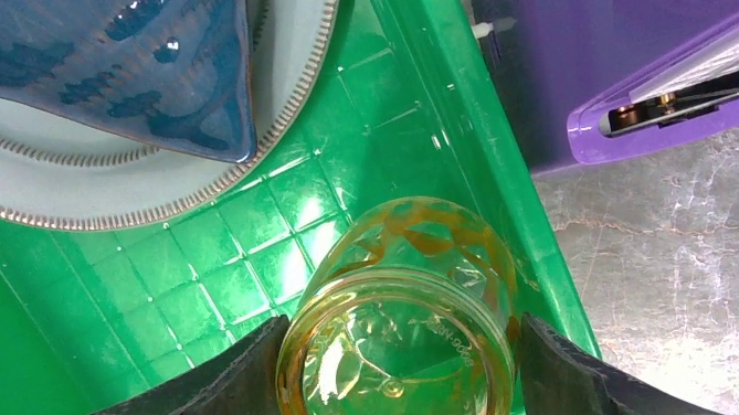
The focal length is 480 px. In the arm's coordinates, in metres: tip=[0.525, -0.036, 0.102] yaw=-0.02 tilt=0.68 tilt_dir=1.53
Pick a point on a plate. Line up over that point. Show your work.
Plate: pixel (32, 168)
Where the gripper would land: (405, 327)
Gap right in the image ≈ -0.155 m
Gap up in the image ≈ 0.050 m
Image right, in the arm's axes = (cos(yaw), sin(yaw)) = (cos(-0.02), sin(-0.02)) = (1.000, -0.020)
Image up, in the arm's axes = (-sin(yaw), cos(yaw)) = (0.020, 1.000)
Move = gap right × image right + gap up × image up = -0.155 × (1.000, -0.020) + 0.050 × (0.020, 1.000) = (-0.154, 0.053) m
Target = tip + move = (0.525, -0.036) + (-0.154, 0.053) = (0.371, 0.017) m
Distance to move = √((-0.154)² + 0.053²) = 0.163 m
Lined up before the move (within 0.02 m)? 0.163 ≥ 0.02, so no
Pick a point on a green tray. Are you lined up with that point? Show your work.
Green tray: pixel (84, 315)
Where the gripper would land: (405, 327)
Gap right in the image ≈ -0.156 m
Gap up in the image ≈ -0.020 m, after correcting for the viewing angle (in raw pixels, the point is above the landing spot)
Image right, in the arm's axes = (cos(yaw), sin(yaw)) = (cos(-0.02), sin(-0.02)) = (1.000, -0.020)
Image up, in the arm's axes = (-sin(yaw), cos(yaw)) = (0.020, 1.000)
Move = gap right × image right + gap up × image up = -0.156 × (1.000, -0.020) + (-0.020) × (0.020, 1.000) = (-0.156, -0.017) m
Target = tip + move = (0.525, -0.036) + (-0.156, -0.017) = (0.369, -0.053) m
Distance to move = √((-0.156)² + (-0.017)²) = 0.157 m
Lined up (within 0.02 m)? 0.157 ≥ 0.02, so no
